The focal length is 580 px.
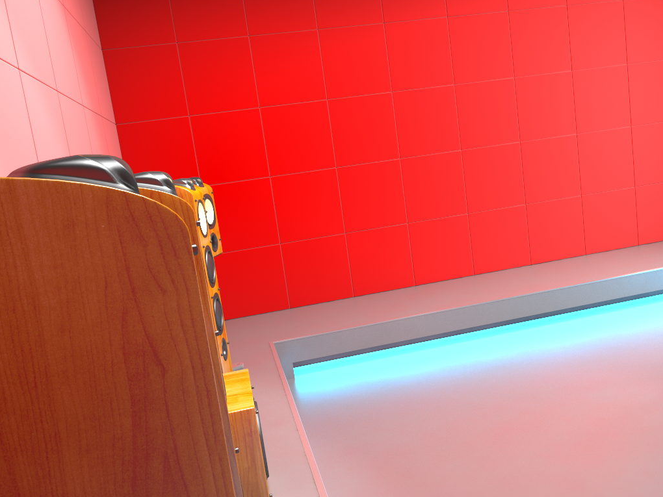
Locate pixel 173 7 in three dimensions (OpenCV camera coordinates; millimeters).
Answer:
(-1083, -1657, 3959)

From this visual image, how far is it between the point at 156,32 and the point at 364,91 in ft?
4.98

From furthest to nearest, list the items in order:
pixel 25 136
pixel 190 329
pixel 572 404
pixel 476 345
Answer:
pixel 476 345, pixel 572 404, pixel 25 136, pixel 190 329

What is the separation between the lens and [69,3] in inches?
122

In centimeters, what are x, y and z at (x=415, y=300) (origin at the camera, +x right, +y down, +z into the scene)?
(59, 37, 409)

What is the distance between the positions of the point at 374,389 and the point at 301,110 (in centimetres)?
209

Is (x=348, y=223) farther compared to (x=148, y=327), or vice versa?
(x=348, y=223)

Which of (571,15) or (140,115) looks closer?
(140,115)

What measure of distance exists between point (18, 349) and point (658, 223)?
5.41 metres

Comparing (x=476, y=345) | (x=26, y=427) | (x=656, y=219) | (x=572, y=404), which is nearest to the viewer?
(x=26, y=427)

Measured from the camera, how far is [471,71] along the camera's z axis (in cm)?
443

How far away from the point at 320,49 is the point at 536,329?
2485mm

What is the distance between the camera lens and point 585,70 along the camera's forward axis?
4.61 meters

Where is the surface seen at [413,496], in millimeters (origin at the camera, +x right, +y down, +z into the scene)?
(311, 938, 2177)

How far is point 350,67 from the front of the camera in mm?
4242

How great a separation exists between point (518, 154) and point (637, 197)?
1156 millimetres

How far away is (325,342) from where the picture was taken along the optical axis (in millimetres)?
3608

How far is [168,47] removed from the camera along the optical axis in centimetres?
398

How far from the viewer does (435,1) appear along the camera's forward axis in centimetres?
431

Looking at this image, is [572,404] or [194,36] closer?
[572,404]

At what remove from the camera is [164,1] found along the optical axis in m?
3.94

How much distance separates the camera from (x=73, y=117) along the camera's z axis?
274 cm

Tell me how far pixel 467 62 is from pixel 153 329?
4393 mm
